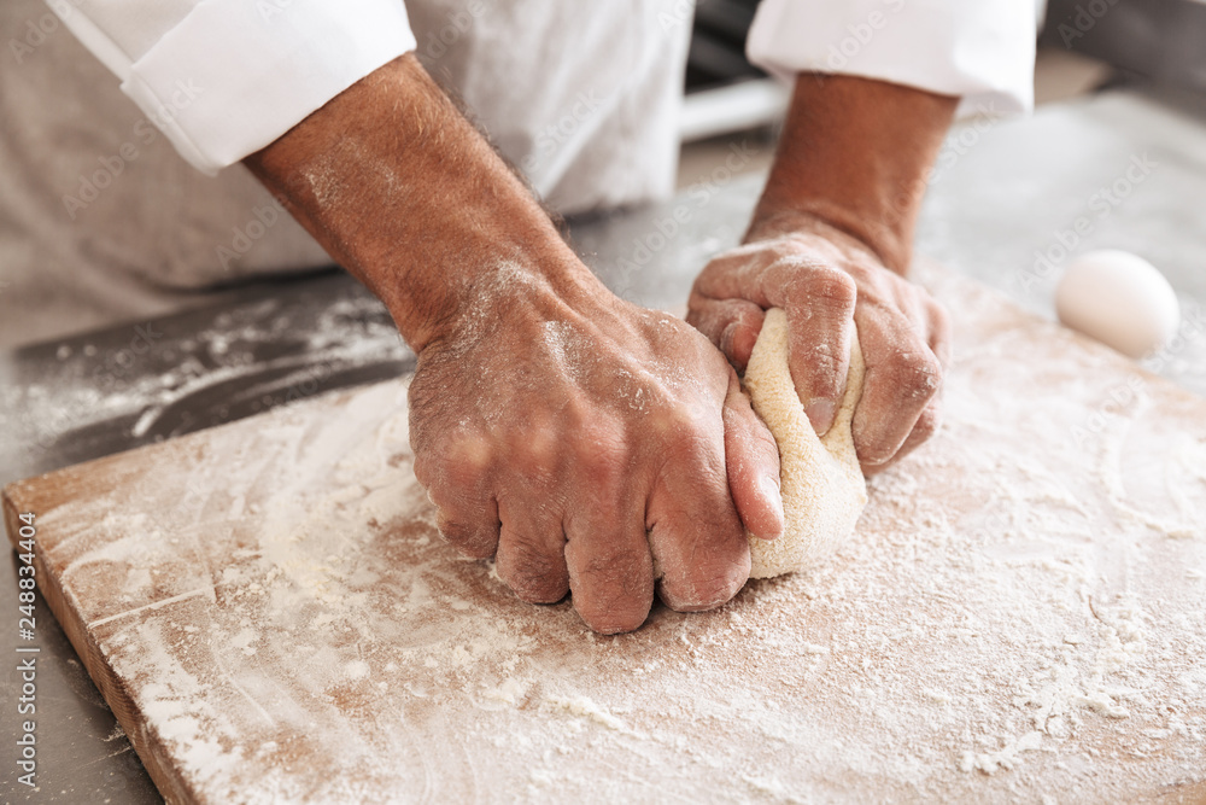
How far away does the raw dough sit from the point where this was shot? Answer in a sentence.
The raw dough sits about 0.505 meters away.
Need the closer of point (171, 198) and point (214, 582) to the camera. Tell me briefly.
Looks like point (214, 582).
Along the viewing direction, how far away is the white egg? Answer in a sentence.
That's 0.661 meters.
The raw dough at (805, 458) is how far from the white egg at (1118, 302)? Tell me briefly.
Around 0.236 meters, point to point.
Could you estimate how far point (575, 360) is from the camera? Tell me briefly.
Looks like 0.486 meters.
